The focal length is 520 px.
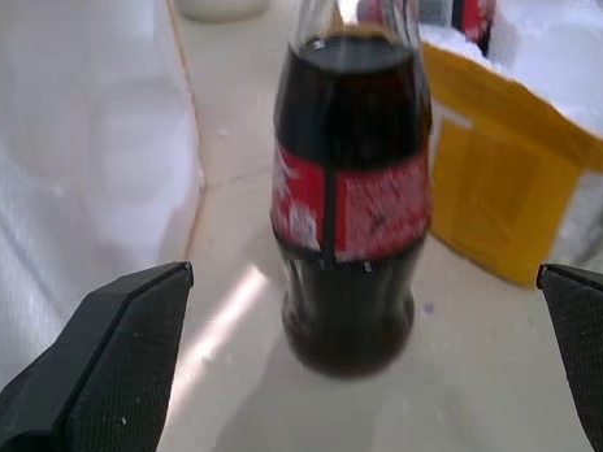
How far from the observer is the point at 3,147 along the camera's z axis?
0.14 metres

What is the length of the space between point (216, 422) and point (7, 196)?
0.392ft

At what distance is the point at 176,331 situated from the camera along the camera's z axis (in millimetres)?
95

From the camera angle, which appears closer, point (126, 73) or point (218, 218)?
point (126, 73)

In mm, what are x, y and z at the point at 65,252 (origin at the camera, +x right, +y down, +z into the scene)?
(-77, 9, 169)

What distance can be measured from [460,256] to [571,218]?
0.07m

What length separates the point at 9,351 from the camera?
0.465 feet

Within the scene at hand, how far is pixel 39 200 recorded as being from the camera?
0.16 metres

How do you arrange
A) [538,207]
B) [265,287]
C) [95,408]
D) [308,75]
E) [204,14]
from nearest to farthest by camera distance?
1. [95,408]
2. [308,75]
3. [538,207]
4. [265,287]
5. [204,14]

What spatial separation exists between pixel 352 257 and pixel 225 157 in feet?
0.63

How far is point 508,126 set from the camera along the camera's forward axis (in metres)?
0.20

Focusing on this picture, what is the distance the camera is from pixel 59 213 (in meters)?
0.17

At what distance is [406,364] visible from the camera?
222 millimetres

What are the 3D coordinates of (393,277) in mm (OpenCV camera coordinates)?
(33, 19, 183)

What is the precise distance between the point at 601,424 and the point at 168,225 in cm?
21.7

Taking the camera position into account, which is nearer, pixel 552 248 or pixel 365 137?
pixel 365 137

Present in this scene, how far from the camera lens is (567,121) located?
0.579 feet

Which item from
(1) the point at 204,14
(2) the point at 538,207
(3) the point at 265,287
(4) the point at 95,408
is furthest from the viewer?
(1) the point at 204,14

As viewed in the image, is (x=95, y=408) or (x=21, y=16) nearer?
(x=95, y=408)

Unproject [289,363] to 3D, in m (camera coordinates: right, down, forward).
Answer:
(-0.006, 0.061, 0.227)

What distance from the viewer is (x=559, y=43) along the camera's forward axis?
23.4cm

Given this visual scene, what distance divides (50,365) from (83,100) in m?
0.14

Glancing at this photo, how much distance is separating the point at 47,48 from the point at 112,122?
0.05m
